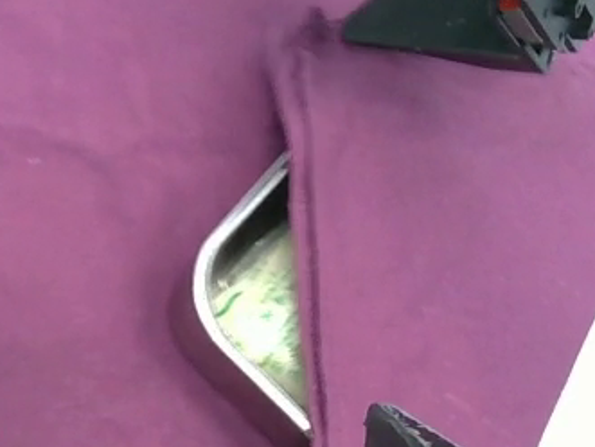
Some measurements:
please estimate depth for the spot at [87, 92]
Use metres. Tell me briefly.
The z-distance from the camera to the spot at [87, 92] is 0.287 m.

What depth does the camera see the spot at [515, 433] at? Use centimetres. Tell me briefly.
Relative to the camera, the spot at [515, 433] sits at a depth of 31.7 cm.

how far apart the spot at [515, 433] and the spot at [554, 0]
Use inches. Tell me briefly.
Going straight from the spot at [515, 433] to the spot at [554, 0] covers 7.1 in.

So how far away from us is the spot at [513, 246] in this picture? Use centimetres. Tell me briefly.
From the viewpoint of this photo, the spot at [513, 246] is 35.9 cm away.

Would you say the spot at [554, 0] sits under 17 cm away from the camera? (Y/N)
N.

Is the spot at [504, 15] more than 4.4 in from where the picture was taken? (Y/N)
Y.

